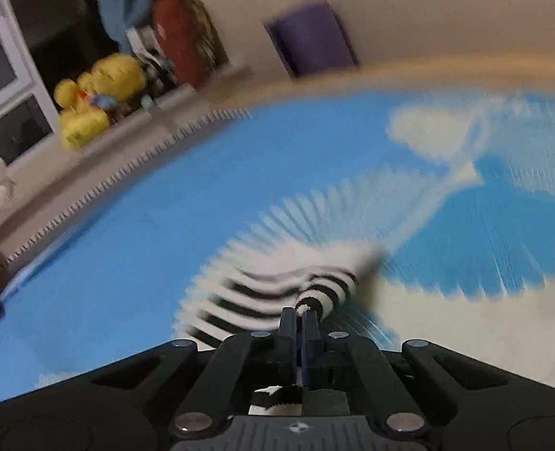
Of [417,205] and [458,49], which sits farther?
[458,49]

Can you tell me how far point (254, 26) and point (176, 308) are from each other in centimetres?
101.0

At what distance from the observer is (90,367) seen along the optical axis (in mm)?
292

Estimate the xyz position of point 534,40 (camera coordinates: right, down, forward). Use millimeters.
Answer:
(561, -419, 566)

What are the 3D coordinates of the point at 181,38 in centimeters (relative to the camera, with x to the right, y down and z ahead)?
(-31.8, -60.0, 102.0)

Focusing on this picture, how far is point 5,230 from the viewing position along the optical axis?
832mm

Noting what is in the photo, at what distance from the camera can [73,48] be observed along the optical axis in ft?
4.942

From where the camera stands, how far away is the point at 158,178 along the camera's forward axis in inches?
28.53

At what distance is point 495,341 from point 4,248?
1.146m

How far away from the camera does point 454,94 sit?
1.324 ft

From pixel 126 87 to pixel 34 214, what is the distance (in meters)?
0.492

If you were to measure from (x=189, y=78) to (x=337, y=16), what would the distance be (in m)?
0.510

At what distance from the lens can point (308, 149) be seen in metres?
0.473

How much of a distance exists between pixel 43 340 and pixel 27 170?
96.1 cm

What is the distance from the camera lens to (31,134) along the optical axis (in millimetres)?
1512

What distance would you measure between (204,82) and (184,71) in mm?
90

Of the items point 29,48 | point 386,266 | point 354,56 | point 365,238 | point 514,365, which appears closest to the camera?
point 514,365

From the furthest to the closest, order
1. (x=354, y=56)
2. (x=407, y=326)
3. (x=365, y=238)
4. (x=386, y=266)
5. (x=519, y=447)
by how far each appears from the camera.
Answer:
(x=354, y=56), (x=365, y=238), (x=386, y=266), (x=407, y=326), (x=519, y=447)

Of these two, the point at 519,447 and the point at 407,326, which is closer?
the point at 519,447

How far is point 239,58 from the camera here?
3.662 feet

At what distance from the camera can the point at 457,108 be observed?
0.371 metres

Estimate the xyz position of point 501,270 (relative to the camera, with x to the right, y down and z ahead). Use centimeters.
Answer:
(13.3, 2.7, 18.4)

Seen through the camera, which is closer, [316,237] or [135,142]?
[316,237]
